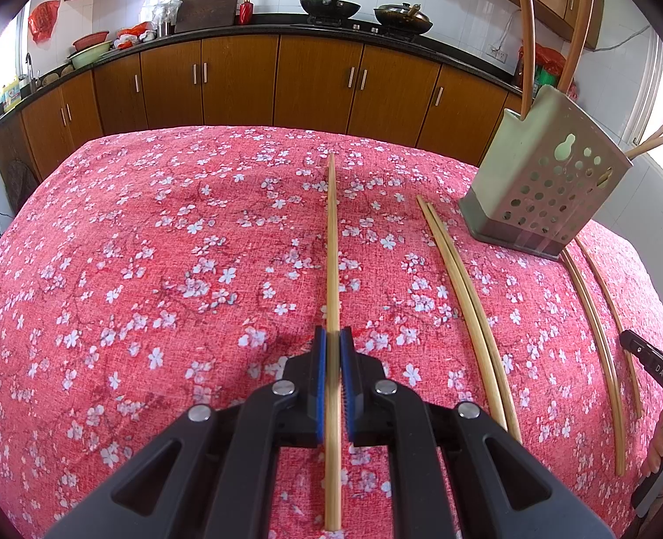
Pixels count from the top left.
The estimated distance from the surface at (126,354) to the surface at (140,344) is 0.010 metres.
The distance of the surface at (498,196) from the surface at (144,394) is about 0.262 metres.
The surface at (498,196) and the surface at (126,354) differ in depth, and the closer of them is the surface at (126,354).
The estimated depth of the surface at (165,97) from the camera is 1.015 metres.
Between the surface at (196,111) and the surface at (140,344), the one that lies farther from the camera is the surface at (196,111).
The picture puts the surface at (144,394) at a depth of 0.094 metres.
